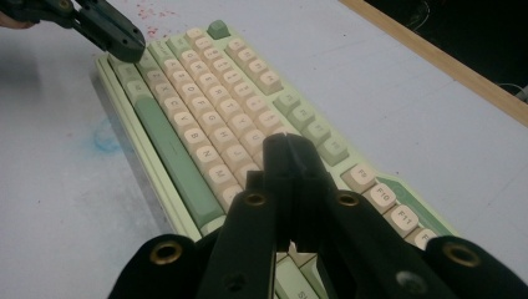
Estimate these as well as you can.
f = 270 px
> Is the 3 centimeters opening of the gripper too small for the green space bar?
no
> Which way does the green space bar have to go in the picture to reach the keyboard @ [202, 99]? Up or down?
up
